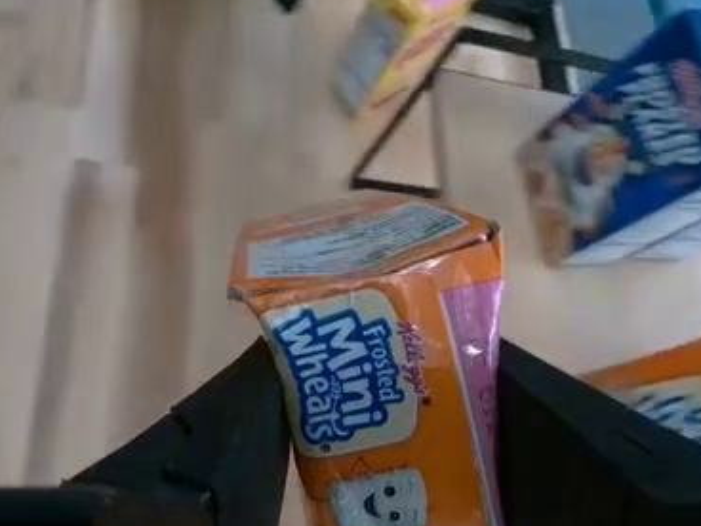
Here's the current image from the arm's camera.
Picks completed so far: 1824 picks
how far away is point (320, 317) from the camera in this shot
From the lens, point (320, 317) is about 0.087 metres away.
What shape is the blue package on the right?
It is a rectangular box.
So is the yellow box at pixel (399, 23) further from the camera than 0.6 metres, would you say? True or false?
False
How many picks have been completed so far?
So far, 1824 picks have been completed.
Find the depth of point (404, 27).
The z-distance from the camera to point (404, 27) is 0.425 metres.
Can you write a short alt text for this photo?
A dark gripper holds an orange package above a pale surface, with other colourful boxes nearby.
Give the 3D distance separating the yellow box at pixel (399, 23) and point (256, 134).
The direct distance between the yellow box at pixel (399, 23) and point (256, 134) works out to 0.137 metres.
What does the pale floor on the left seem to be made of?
It seems to be made of wood or a wood-look material laid in planks.
